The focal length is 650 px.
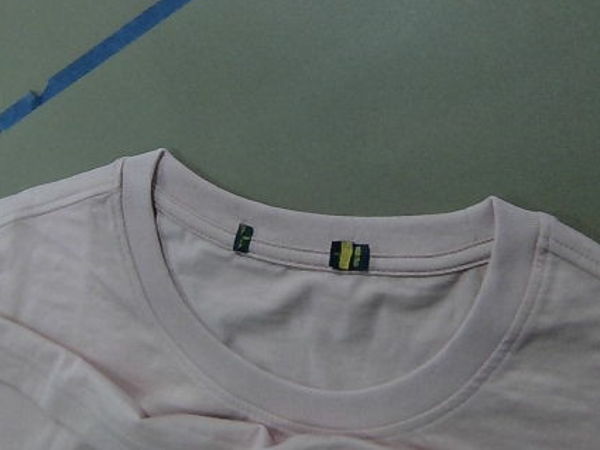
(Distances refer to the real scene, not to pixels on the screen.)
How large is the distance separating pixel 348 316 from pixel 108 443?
133mm

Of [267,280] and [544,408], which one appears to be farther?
[267,280]

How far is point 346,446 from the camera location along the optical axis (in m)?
0.282

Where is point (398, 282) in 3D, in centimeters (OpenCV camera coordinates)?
(4.2, 2.4, 27.6)

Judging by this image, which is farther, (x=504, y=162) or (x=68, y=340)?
(x=68, y=340)

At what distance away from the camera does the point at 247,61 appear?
30.1cm

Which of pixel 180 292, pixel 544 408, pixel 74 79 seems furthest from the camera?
pixel 74 79

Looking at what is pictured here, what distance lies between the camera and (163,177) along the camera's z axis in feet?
1.026

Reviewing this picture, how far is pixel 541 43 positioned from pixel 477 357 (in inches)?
5.11

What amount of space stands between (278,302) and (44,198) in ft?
0.448

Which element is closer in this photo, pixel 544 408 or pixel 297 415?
pixel 544 408

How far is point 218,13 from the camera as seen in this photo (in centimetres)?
30.6

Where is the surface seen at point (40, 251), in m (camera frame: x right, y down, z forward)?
(-0.131, 0.013, 0.335)

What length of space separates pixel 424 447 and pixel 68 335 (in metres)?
0.178

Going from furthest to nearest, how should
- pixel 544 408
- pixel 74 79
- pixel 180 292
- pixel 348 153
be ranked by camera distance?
pixel 74 79
pixel 180 292
pixel 348 153
pixel 544 408

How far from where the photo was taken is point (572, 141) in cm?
25.4

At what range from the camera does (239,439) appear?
11.68 inches

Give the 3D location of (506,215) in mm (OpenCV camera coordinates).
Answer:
(82, -4, 258)

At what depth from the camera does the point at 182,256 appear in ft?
1.012

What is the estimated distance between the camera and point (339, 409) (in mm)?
284

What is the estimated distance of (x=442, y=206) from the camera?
27.1cm

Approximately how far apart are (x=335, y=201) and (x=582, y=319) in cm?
11.0

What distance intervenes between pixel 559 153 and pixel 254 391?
165mm
